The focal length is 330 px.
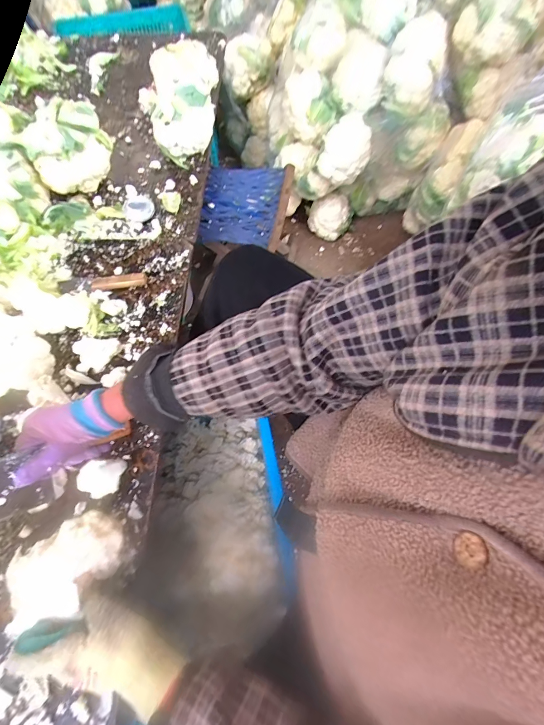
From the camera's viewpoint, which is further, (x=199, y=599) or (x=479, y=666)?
(x=199, y=599)

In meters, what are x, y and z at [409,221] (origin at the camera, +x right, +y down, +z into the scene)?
(0.417, -0.430, 1.012)

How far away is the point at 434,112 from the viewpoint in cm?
92.3

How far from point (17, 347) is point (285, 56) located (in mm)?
1325

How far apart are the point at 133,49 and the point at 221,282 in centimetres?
141.1

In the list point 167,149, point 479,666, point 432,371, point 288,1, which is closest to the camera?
point 479,666

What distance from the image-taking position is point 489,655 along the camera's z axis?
0.148 meters

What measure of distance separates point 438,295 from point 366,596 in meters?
0.196

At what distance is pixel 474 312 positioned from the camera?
6.90 inches

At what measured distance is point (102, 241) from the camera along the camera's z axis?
71.8 cm

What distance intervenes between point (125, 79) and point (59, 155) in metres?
0.699

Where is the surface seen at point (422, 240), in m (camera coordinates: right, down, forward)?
(0.100, -0.082, 0.222)

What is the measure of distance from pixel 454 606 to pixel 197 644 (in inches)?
25.22

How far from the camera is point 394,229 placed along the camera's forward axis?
122.2 centimetres

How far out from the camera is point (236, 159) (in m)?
1.532

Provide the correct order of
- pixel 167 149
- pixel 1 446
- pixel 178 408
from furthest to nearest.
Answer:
pixel 167 149
pixel 1 446
pixel 178 408

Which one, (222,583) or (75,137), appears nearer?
(222,583)

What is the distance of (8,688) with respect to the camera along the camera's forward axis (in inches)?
15.24

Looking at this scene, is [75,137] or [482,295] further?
[75,137]

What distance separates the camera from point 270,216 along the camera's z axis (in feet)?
2.850

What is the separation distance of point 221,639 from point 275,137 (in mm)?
1380

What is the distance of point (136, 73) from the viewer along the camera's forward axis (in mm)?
1159

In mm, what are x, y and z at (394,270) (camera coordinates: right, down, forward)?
(85, -64, 232)
